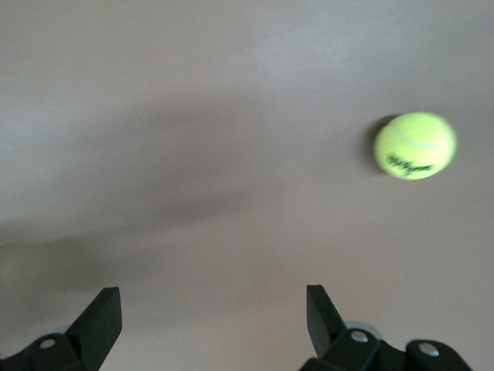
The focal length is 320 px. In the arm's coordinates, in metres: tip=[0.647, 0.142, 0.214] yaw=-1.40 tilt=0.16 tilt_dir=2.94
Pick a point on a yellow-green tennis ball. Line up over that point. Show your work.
Yellow-green tennis ball: pixel (415, 146)
Spot straight below the gripper: (234, 179)
Gap right in the picture ≈ 0.175 m
Gap up in the picture ≈ 0.049 m
Picture right, in the arm's axes = (cos(yaw), sin(yaw)) = (cos(-1.40), sin(-1.40)) = (0.170, -0.985)
Picture up, in the arm's axes = (-sin(yaw), cos(yaw)) = (0.985, 0.170)
Move = gap right * picture right + gap up * picture up = 0.175 * (0.170, -0.985) + 0.049 * (0.985, 0.170) = (0.078, -0.164) m
Goal = tip + move = (0.647, 0.142) + (0.078, -0.164) = (0.725, -0.022) m
Distance to move = sqrt(0.078^2 + (-0.164)^2) = 0.182 m
Lined up before moving (within 0.02 m)? 0.182 >= 0.02, so no
